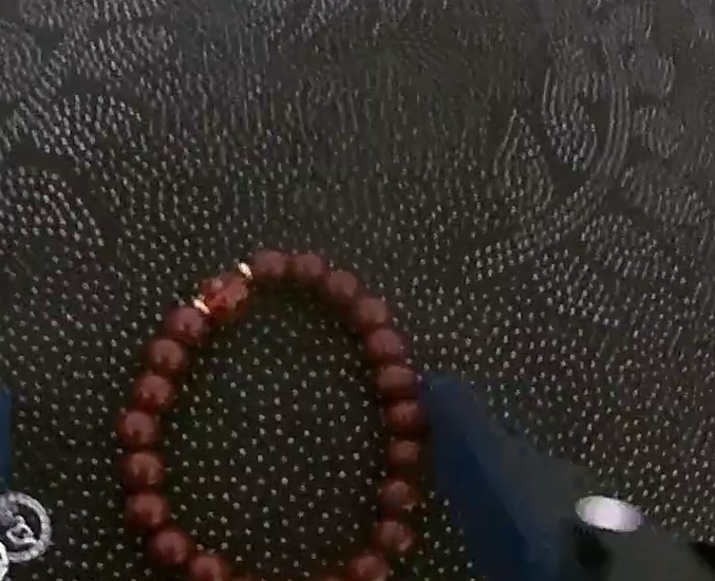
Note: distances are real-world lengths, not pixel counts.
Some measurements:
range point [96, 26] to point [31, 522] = 5 inches.
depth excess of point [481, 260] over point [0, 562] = 2 inches.
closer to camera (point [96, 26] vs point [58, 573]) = Point [58, 573].
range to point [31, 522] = 4 inches.
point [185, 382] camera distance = 5 inches.
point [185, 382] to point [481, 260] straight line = 3 inches.
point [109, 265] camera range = 5 inches.
